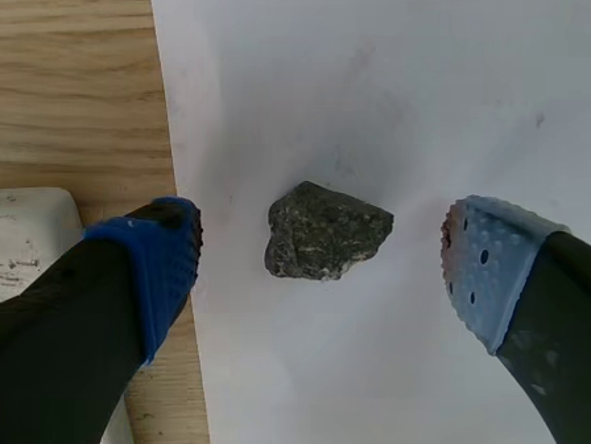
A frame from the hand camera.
more distant of the spot at (445, 440) / the spot at (116, 245)	The spot at (445, 440)
depth at the spot at (454, 58)	11cm
the spot at (383, 130) camera distance	12cm
the spot at (298, 33) z distance from camera	11cm
the spot at (338, 156) depth value	12cm
the spot at (120, 206) / the spot at (445, 440) distance	11cm
